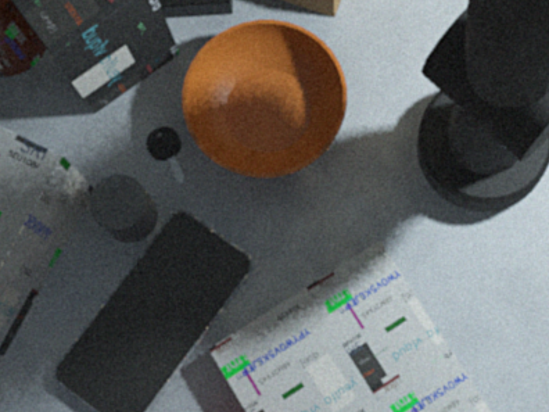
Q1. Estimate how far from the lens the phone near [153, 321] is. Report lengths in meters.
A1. Looks like 0.850 m.

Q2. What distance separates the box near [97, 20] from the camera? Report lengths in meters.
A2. Somewhere near 0.771 m.

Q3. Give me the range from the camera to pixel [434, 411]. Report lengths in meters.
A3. 0.810 m.

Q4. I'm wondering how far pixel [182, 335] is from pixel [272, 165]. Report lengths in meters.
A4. About 0.137 m apart.

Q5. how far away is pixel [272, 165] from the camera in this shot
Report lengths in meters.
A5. Pixel [272, 165] sits about 0.863 m away.

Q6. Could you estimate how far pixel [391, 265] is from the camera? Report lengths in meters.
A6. Roughly 0.833 m.

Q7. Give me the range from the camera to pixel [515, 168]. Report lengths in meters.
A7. About 0.829 m from the camera.

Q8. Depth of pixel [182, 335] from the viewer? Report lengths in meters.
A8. Pixel [182, 335] sits about 0.847 m away.

